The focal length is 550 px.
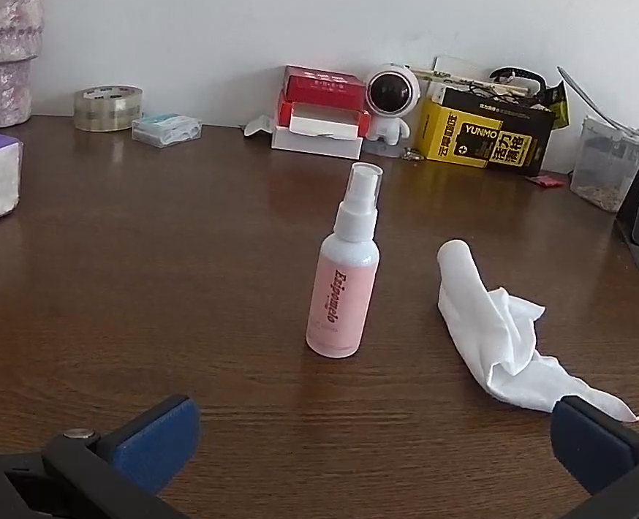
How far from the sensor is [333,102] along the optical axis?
681mm

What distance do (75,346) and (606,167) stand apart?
72.2 cm

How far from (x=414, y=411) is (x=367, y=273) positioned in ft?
0.268

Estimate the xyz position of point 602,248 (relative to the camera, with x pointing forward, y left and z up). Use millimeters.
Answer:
(574, -326, 13)

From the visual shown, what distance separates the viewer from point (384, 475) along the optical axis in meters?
0.247

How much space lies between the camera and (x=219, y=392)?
28.2 cm

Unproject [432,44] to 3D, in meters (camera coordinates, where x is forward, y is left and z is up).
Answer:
(0.758, -0.163, 0.320)

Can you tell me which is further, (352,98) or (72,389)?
(352,98)

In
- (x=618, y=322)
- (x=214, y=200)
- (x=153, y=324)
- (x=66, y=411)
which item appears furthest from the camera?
(x=214, y=200)

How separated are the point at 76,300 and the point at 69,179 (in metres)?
0.228

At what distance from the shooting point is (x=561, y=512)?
230 millimetres

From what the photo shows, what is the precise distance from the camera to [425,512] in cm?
22.7

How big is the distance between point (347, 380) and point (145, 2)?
0.617 metres

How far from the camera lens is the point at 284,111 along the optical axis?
26.57 inches

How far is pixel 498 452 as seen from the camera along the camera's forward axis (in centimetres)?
26.9

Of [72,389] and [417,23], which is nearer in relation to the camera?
[72,389]

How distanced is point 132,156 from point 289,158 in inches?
7.61

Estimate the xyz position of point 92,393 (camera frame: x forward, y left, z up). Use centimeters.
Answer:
(26.2, 11.9, -6.9)

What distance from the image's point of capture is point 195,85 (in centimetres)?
73.8

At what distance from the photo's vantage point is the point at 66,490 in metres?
0.077

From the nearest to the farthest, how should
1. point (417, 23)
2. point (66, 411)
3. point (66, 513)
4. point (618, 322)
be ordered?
point (66, 513) → point (66, 411) → point (618, 322) → point (417, 23)

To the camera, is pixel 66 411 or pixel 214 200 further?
pixel 214 200

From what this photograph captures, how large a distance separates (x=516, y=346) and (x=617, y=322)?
0.527 ft
